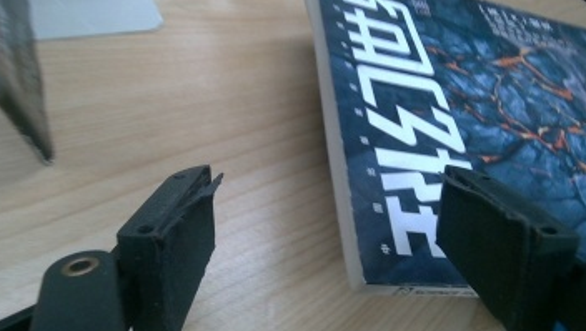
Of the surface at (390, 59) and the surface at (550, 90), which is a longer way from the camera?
the surface at (550, 90)
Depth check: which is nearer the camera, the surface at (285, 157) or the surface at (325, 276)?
the surface at (325, 276)
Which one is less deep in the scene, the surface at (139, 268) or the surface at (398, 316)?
the surface at (139, 268)
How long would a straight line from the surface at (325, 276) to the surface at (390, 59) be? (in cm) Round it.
10 centimetres
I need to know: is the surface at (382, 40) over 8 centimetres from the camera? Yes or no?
yes
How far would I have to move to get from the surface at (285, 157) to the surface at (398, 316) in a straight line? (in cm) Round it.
9 centimetres
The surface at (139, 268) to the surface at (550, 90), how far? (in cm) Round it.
21 centimetres
